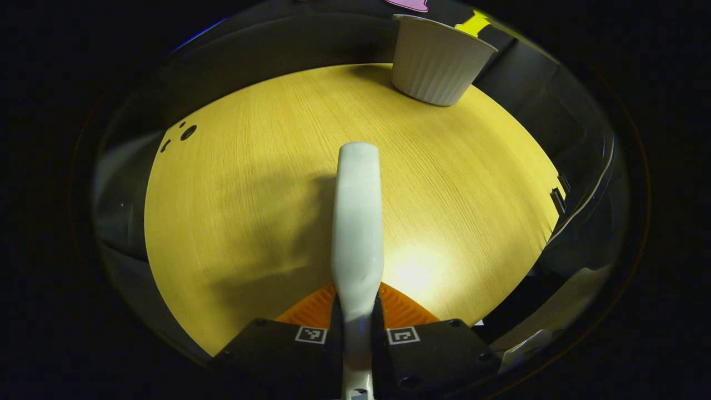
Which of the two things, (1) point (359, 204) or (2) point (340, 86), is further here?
(2) point (340, 86)

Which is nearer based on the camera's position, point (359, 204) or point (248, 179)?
point (359, 204)

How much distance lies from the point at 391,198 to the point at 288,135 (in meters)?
0.179

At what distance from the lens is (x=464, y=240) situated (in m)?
0.198

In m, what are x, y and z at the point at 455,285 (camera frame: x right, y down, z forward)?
(0.128, 0.117, 0.176)

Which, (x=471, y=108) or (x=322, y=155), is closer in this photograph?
(x=322, y=155)

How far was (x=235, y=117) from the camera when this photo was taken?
23.6 centimetres

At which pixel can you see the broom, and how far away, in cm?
[357, 222], 10.4 cm

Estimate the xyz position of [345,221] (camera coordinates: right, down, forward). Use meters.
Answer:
(-0.006, 0.012, 0.105)

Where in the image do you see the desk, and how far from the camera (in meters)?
[234, 222], 0.181 meters

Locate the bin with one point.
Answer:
[438, 61]

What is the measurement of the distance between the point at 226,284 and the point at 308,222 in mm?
142

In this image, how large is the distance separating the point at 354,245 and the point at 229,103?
416 millimetres

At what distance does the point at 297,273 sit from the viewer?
0.560ft

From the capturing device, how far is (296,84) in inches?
11.06

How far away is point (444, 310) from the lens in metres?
0.163

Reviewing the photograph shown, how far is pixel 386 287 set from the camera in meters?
0.112

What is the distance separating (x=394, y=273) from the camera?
178 millimetres

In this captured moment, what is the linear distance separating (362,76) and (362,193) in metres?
0.383

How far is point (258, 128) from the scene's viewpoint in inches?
9.07
